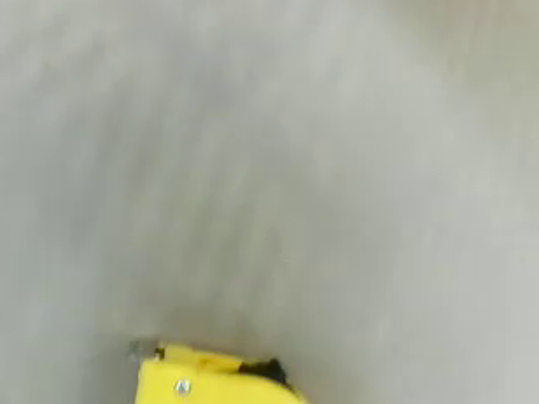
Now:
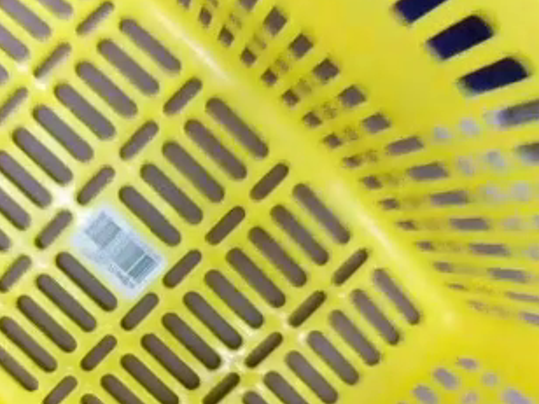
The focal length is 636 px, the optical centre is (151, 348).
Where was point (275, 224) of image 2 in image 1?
out of view
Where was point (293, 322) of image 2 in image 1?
out of view
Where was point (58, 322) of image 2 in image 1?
out of view
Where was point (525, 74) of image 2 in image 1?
out of view
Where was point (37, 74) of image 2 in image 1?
out of view
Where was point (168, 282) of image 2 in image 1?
out of view
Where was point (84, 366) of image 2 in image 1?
out of view
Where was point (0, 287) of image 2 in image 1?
out of view
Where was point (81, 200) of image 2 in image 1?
out of view
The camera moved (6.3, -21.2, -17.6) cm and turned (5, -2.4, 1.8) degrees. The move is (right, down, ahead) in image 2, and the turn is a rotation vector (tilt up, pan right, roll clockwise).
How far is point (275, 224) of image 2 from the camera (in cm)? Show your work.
Same point in image 1: out of view, so can't triangulate
Estimated depth ≈ 27.6 cm
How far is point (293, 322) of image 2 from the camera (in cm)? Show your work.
Same point in image 1: out of view, so can't triangulate
Estimated depth ≈ 28.9 cm
